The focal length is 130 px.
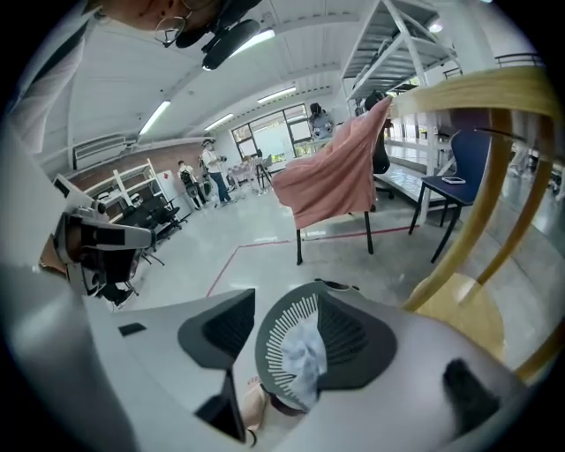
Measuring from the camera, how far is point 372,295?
0.567 metres

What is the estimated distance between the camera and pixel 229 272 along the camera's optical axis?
3.371ft

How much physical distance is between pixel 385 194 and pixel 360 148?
4.107 ft

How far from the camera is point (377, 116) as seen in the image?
0.404 metres

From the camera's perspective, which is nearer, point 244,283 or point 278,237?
point 244,283

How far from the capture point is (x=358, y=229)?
1.034 meters

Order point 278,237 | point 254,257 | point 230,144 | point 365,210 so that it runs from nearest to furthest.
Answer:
point 365,210 < point 254,257 < point 278,237 < point 230,144

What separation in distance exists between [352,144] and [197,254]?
5.942 ft

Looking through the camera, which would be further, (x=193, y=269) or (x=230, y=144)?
(x=230, y=144)

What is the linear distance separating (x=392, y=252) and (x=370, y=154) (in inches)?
24.90

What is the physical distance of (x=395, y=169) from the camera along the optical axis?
1640 mm

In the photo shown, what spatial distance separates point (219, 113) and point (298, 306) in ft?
17.612

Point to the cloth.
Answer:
(305,355)

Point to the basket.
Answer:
[268, 343]

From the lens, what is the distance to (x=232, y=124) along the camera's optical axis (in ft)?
14.433

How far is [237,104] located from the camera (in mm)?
3225

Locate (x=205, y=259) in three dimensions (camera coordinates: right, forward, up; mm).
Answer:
(-883, 1306, -371)

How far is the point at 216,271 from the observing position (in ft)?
3.522

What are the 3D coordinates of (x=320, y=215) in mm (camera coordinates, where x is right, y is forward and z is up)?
(198, 753, 55)
